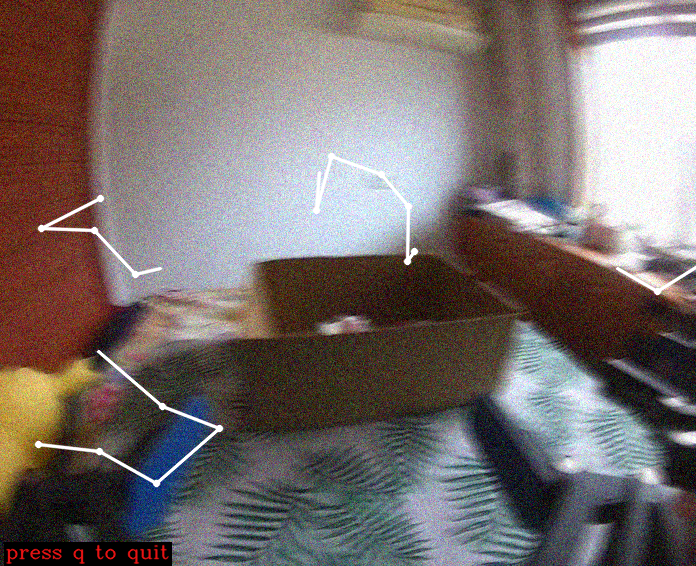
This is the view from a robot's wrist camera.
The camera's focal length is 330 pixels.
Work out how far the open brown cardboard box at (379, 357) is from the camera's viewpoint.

0.30 m

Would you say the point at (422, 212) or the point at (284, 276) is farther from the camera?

The point at (422, 212)

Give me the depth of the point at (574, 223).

1.46 m

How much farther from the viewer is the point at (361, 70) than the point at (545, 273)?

0.35 m

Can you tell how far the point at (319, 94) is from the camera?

1.76 m

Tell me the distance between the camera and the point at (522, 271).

1.60 m

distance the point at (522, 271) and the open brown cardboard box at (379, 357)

1.59 m

